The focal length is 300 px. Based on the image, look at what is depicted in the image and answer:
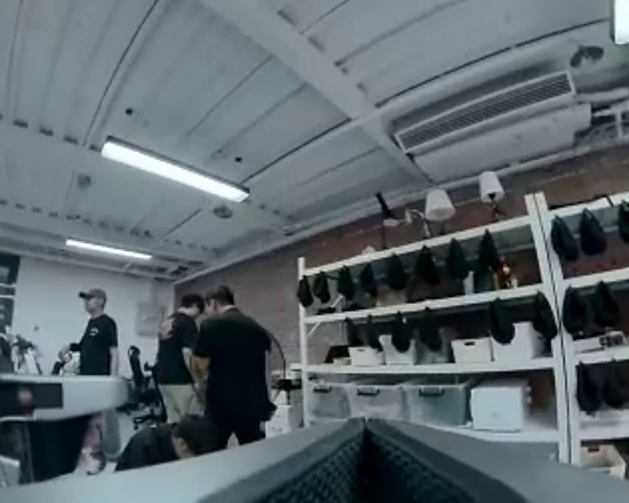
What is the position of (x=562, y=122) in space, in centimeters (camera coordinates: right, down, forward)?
(179.0, -101.9, 172.8)

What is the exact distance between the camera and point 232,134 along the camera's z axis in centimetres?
273.6

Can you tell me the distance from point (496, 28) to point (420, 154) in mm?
1120

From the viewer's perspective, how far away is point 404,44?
5.771ft

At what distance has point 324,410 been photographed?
2446mm

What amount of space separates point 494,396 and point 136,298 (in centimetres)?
673.6

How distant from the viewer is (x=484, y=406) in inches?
62.03

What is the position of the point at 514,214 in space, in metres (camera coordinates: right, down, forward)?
(1.749, -0.362, 2.321)

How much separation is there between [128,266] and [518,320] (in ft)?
21.66

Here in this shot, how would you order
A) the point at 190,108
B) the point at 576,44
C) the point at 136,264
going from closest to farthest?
the point at 576,44 → the point at 190,108 → the point at 136,264

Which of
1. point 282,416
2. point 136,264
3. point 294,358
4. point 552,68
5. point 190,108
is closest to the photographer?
point 552,68

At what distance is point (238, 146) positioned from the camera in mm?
2917

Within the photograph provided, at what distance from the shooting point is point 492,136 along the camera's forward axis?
2034 mm

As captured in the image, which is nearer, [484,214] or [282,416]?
[484,214]

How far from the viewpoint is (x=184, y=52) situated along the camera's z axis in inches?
72.75

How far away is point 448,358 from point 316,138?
222.7cm

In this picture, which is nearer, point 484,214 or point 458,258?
point 458,258

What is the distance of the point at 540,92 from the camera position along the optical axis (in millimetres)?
1611

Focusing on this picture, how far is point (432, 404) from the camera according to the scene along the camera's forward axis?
185.8cm

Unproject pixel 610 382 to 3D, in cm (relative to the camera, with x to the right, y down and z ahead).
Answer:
(159.2, 69.8, 108.1)

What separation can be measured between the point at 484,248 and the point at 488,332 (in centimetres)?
88.0

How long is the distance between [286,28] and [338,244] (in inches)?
98.24

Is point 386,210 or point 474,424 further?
point 386,210
